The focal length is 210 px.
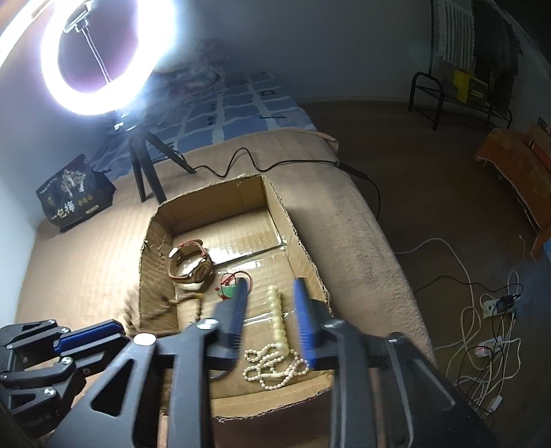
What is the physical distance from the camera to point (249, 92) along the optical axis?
806 mm

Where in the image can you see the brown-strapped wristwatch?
(191, 263)

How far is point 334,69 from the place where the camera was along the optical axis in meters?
1.190

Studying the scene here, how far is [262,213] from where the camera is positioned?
30.8cm

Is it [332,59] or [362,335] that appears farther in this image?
[332,59]

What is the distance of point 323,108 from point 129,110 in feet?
4.634

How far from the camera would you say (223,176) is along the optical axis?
1.273 ft

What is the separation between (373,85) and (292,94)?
0.691 m

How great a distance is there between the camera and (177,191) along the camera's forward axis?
1.285 feet

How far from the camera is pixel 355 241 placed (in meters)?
0.272

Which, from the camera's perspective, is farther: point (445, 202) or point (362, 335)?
point (445, 202)

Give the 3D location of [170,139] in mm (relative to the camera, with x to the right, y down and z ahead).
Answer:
(-329, -294, 597)

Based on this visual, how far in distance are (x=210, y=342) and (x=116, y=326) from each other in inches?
3.67

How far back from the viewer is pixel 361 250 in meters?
0.262

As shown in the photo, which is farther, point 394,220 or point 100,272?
point 394,220

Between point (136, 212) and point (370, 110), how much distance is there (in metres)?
1.584

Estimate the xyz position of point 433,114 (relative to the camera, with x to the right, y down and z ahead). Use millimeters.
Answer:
(1359, -963, 1186)

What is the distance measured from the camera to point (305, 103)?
1.407m

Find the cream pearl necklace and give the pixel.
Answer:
(275, 361)
